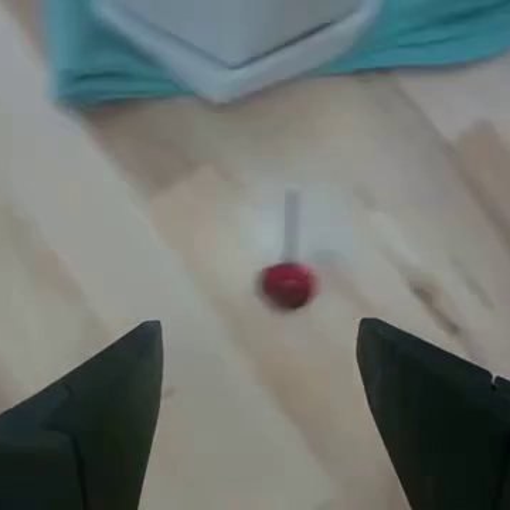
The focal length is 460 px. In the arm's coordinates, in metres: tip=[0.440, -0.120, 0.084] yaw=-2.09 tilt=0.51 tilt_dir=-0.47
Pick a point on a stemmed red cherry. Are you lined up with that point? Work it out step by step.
Stemmed red cherry: pixel (288, 285)
Where the gripper would land: (248, 333)
Gap right in the picture ≈ 0.015 m
Gap up in the picture ≈ 0.020 m
Picture right, in the arm's axes = (cos(yaw), sin(yaw)) = (cos(-2.09), sin(-2.09)) = (-0.496, -0.868)
Picture up, in the arm's axes = (-sin(yaw), cos(yaw)) = (0.868, -0.496)
Move = gap right · picture right + gap up · picture up = 0.015 · (-0.496, -0.868) + 0.020 · (0.868, -0.496) = (0.010, -0.023) m
Goal = tip + move = (0.440, -0.120) + (0.010, -0.023) = (0.450, -0.143) m
Distance to move = √(0.010² + (-0.023)²) = 0.025 m
Lined up (within 0.02 m)? 0.025 ≥ 0.02, so no
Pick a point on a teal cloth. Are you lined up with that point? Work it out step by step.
Teal cloth: pixel (444, 30)
Where the gripper would land: (248, 333)
Gap right in the picture ≈ 0.089 m
Gap up in the picture ≈ 0.137 m
Picture right, in the arm's axes = (cos(yaw), sin(yaw)) = (cos(-2.09), sin(-2.09)) = (-0.496, -0.868)
Picture up, in the arm's axes = (-sin(yaw), cos(yaw)) = (0.868, -0.496)
Move = gap right · picture right + gap up · picture up = 0.089 · (-0.496, -0.868) + 0.137 · (0.868, -0.496) = (0.075, -0.145) m
Goal = tip + move = (0.440, -0.120) + (0.075, -0.145) = (0.515, -0.265) m
Distance to move = √(0.075² + (-0.145)²) = 0.163 m
Lined up (within 0.02 m)? 0.163 ≥ 0.02, so no
